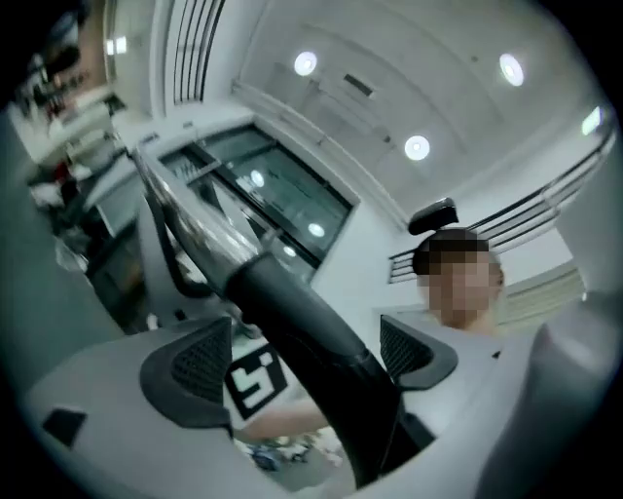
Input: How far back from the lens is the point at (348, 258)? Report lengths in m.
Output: 2.58 meters.
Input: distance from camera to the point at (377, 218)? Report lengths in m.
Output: 3.58 meters.
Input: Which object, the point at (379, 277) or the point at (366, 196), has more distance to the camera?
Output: The point at (366, 196).
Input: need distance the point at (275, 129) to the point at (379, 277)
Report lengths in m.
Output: 4.25 meters.
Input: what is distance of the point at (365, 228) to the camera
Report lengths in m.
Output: 3.16 meters.
